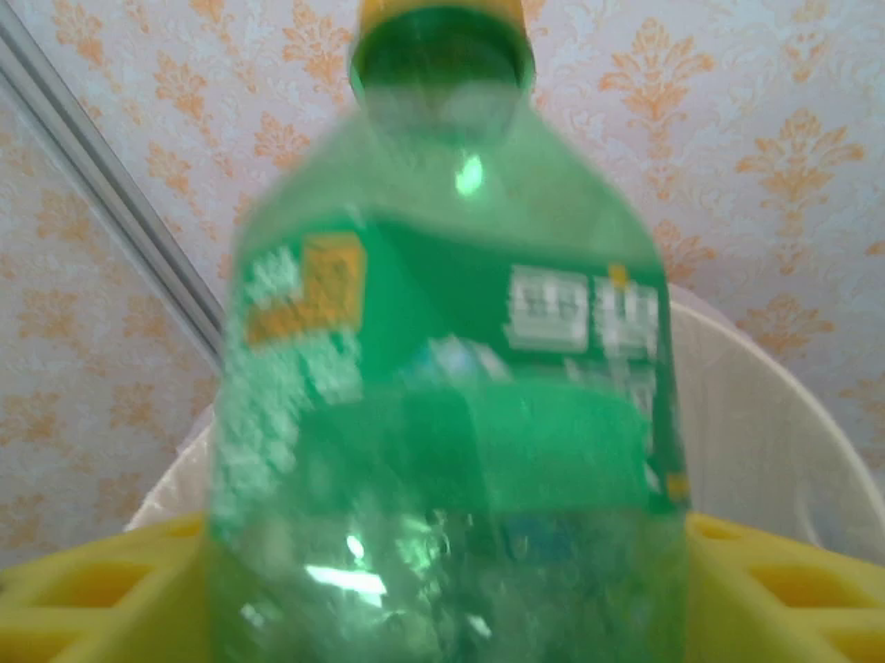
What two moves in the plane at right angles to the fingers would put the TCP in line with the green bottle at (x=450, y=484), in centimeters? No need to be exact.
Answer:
It needs 0 centimetres to the left and 4 centimetres up.
